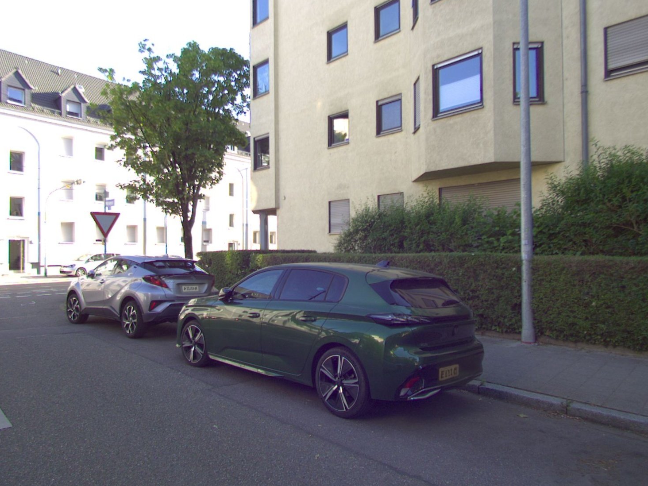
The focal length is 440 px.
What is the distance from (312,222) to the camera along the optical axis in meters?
14.8

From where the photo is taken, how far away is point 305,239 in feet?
49.2

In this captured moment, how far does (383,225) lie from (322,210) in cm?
371

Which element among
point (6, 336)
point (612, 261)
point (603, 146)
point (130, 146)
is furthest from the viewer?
point (130, 146)

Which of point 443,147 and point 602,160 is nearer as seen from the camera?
point 602,160

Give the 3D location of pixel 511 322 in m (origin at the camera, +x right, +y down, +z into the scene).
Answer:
(2.92, 1.22, 7.26)

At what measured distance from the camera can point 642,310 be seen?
6.17 metres

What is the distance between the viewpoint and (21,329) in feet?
28.6

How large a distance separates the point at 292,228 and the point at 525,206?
8557 mm

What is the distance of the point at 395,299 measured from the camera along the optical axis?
13.7 feet

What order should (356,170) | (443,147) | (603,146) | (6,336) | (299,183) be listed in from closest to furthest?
1. (6,336)
2. (603,146)
3. (443,147)
4. (356,170)
5. (299,183)

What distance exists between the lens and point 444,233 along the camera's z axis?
9.56 meters

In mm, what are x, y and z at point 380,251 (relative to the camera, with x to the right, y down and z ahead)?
(1368, 188, 10989)

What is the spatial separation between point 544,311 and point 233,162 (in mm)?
39409

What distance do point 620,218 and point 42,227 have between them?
3247 centimetres

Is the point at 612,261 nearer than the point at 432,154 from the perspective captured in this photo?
Yes

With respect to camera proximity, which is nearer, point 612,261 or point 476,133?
point 612,261

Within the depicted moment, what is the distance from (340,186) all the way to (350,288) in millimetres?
9862

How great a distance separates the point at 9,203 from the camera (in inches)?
1085

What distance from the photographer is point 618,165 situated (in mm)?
7521

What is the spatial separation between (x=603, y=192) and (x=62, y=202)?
1281 inches

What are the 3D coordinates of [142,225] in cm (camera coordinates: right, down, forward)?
(-1498, -143, 3523)

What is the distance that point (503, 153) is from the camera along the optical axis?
31.8 feet
